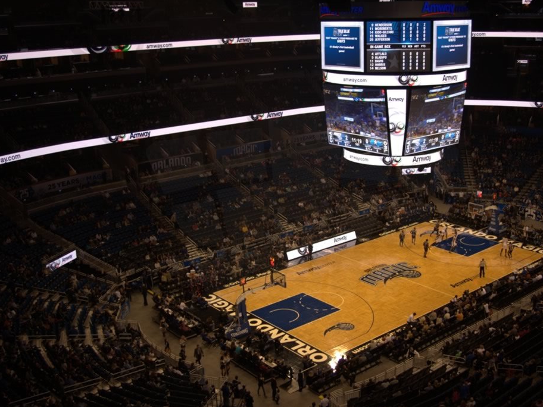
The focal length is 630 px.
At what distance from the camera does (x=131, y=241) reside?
31.1 meters

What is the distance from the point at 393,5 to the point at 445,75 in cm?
358

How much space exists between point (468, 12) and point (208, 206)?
17.4 meters

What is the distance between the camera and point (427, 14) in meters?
24.6

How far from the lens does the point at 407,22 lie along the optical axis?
80.3 ft

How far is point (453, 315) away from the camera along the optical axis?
2429 cm

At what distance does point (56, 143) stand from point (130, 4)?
9110 mm

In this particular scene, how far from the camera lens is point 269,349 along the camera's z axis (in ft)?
75.6

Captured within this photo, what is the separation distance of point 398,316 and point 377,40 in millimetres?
11121

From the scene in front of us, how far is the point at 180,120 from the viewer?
3713 cm

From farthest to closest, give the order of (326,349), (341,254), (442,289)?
(341,254)
(442,289)
(326,349)

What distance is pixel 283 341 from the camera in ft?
78.6

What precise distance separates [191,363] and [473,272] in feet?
47.5

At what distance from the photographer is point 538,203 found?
3605 centimetres

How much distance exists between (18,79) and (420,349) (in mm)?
24550

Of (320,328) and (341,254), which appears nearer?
(320,328)

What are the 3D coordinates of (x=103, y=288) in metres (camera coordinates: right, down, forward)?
(-7.24, 3.69, 27.51)

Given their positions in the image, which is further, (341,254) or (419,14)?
(341,254)

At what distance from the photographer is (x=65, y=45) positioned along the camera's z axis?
32552 mm

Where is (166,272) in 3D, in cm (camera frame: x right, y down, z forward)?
(-480, 315, 2906)

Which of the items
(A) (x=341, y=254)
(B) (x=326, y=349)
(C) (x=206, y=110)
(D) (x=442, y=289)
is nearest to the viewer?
(B) (x=326, y=349)

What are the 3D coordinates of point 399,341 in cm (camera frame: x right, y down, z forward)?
(456, 493, 2227)

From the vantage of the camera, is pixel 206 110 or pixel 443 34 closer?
pixel 443 34
